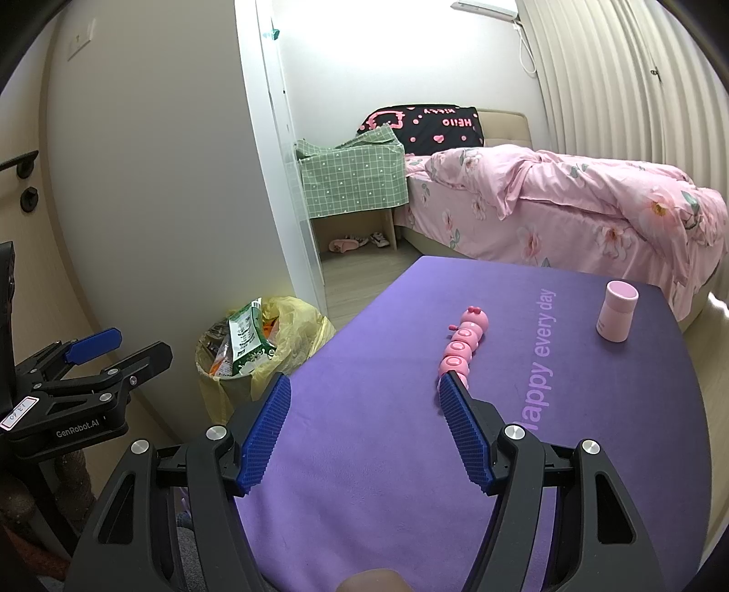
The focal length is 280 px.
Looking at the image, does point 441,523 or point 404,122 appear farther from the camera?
point 404,122

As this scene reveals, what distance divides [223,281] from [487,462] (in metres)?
0.535

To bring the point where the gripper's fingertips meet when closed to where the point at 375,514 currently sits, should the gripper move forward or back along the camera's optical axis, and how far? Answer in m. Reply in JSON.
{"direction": "forward", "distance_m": 0.052}

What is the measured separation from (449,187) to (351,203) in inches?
32.14

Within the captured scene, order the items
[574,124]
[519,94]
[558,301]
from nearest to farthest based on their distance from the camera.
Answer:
[558,301], [574,124], [519,94]

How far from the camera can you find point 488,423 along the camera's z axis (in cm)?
8.0

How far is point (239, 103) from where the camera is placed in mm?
347

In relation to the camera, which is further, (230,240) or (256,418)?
(230,240)

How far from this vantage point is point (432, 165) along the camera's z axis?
1.176 m

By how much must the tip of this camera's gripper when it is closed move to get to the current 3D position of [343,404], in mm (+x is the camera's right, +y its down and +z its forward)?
(-24, 70, 166)

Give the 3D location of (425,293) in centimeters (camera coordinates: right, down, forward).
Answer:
(10.2, -2.2, 46.9)

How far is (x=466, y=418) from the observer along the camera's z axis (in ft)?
0.278

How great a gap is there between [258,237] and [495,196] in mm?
660

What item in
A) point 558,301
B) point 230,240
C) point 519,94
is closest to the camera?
point 558,301

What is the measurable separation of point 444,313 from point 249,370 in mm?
296

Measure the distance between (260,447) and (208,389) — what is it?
1.220ft

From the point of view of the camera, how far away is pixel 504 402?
248 millimetres

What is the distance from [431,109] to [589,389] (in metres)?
2.321

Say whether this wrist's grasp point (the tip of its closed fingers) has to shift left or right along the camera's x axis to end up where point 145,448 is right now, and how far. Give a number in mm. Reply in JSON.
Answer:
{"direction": "left", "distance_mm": 69}

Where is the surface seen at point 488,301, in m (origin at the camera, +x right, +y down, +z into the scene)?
(0.191, -0.008, 0.406)

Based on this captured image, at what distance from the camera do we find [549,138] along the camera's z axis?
2.075 metres

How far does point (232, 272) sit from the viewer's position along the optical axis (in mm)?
489

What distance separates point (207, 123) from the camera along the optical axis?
13.75 inches

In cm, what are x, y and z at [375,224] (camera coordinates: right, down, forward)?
(8.6, -66.4, 220.4)

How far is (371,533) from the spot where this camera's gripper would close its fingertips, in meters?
0.144

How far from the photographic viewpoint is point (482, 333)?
12.99 inches

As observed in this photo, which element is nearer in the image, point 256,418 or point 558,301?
point 256,418
